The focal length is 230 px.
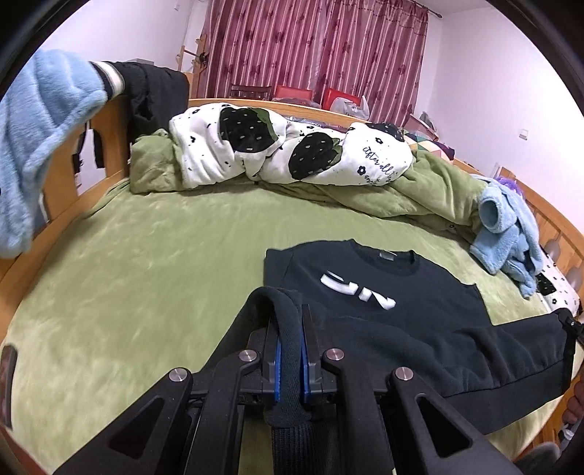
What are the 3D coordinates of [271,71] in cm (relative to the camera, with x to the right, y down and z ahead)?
(-16.6, -178.5, 165.7)

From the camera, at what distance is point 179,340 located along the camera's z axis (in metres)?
0.250

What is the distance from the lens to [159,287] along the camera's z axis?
31.0 centimetres

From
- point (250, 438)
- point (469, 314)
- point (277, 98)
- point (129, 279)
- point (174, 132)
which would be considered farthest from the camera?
point (277, 98)

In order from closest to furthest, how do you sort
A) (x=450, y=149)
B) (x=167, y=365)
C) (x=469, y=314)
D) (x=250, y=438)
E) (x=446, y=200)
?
(x=250, y=438) < (x=167, y=365) < (x=469, y=314) < (x=446, y=200) < (x=450, y=149)

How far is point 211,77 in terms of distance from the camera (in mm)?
1640

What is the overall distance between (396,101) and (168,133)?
241.9 centimetres

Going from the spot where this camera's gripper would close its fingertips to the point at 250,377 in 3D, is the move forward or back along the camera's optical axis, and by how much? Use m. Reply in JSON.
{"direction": "back", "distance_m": 0.060}

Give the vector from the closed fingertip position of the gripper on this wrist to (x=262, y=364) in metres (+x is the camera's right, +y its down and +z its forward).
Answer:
(-0.009, 0.006, -0.055)

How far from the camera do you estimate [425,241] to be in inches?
23.08

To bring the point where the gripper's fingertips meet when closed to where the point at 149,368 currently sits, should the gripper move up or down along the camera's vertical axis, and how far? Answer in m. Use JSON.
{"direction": "down", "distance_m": 0.103}

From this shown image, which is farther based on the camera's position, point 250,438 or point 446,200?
point 446,200

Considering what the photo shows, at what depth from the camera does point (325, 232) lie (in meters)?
0.520

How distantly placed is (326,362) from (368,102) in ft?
8.447

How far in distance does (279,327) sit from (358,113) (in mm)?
1902

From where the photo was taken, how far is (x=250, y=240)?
17.48 inches

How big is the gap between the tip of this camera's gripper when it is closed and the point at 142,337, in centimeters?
23.4

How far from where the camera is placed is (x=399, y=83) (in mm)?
1700

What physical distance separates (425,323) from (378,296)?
9.9 centimetres

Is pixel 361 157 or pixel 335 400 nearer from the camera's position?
pixel 335 400

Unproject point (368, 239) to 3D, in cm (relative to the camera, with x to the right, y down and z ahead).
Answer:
(19.8, -3.6, 53.0)

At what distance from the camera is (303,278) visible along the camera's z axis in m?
0.354

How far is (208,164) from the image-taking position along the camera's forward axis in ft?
1.753

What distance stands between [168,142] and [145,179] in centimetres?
11.9

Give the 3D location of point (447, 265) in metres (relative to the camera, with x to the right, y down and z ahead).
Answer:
(0.439, 0.030, 0.509)

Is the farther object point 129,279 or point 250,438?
point 129,279

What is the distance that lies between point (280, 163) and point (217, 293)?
0.421 metres
